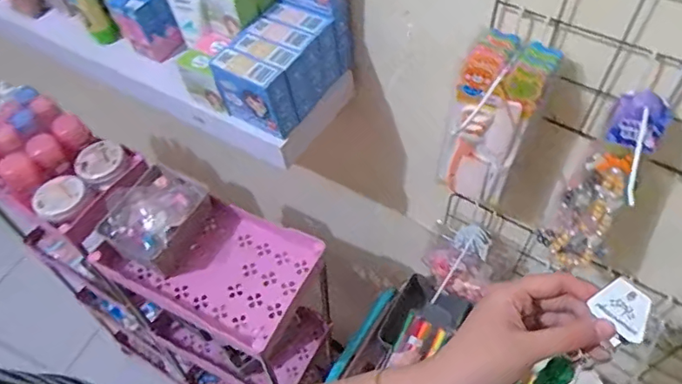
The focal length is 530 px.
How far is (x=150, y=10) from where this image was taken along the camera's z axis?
65.6 cm

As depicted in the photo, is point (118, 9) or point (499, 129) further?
point (118, 9)

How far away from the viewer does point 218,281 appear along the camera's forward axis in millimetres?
778

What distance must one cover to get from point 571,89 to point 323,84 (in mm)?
274

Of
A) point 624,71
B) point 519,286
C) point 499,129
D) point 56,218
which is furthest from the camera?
point 56,218

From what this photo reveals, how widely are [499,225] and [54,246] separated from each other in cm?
85.3

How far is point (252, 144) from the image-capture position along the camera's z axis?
63.0 centimetres

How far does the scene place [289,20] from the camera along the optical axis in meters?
0.596

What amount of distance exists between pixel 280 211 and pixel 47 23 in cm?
51.9

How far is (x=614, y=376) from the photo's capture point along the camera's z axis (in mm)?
805

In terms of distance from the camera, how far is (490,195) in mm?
605

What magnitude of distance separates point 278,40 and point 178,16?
0.146 metres

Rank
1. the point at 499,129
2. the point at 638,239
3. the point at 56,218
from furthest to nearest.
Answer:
1. the point at 56,218
2. the point at 638,239
3. the point at 499,129

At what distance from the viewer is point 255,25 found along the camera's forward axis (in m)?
0.591

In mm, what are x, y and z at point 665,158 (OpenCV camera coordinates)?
(316, -33, 507)

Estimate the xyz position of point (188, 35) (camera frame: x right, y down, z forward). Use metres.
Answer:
(-0.184, -0.189, 0.642)

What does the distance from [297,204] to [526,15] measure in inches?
26.19

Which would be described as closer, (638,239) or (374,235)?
(638,239)

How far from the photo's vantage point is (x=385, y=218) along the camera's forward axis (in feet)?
3.310

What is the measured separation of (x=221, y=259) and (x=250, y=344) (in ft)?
0.501

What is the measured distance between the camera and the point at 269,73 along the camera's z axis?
550 millimetres

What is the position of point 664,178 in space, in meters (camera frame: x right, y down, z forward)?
(0.335, -0.014, 0.540)

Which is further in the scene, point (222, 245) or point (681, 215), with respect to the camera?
point (222, 245)
